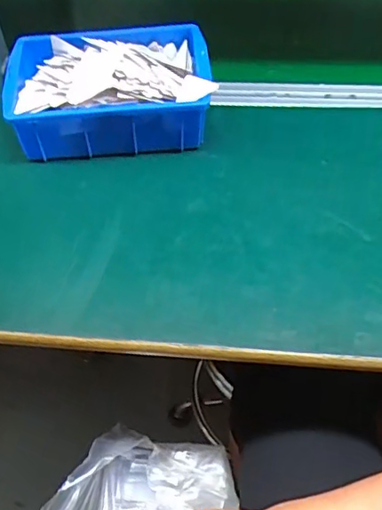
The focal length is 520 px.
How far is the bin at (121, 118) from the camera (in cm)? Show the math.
Endpoints: (1, 96), (212, 80)
Physical size ≈ 22.5 cm
Size in the image = √((212 - 1)² + (96 - 80)²) = 212 px
Depth = focal length × physical size / size in the image = 520 × 22.5 / 212 = 55.2 cm
